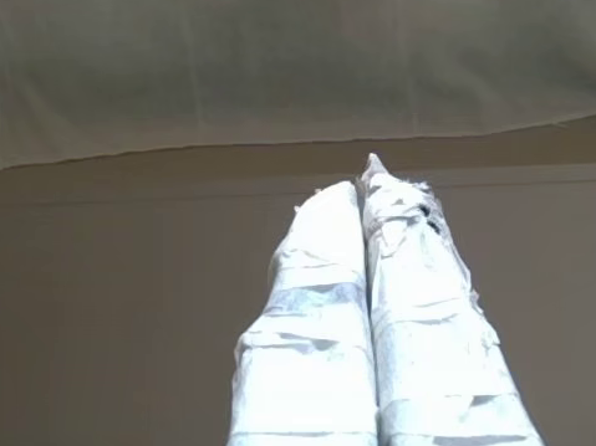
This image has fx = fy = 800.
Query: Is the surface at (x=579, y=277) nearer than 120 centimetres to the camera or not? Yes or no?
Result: Yes.
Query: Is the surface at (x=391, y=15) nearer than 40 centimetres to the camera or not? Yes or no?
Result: No.
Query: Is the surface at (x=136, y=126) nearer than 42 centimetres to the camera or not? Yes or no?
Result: No.
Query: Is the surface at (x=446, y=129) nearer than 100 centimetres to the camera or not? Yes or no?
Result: Yes.
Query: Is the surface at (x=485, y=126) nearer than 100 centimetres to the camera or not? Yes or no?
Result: Yes.
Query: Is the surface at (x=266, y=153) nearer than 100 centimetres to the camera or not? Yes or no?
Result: Yes.
